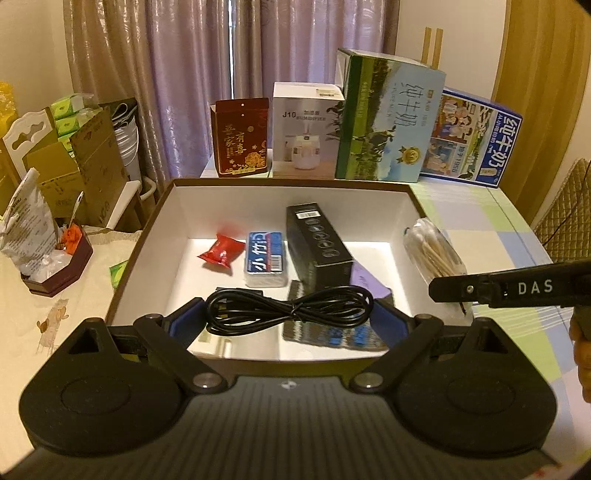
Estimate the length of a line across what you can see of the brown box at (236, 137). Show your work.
Physical size ≈ 11.0 cm
Edge pixels: (212, 139), (267, 136)
Size in pixels = √((267 - 212)² + (139 - 136)²) = 55 px
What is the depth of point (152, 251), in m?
0.304
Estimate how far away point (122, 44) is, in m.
1.000
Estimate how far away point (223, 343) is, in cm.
29.4
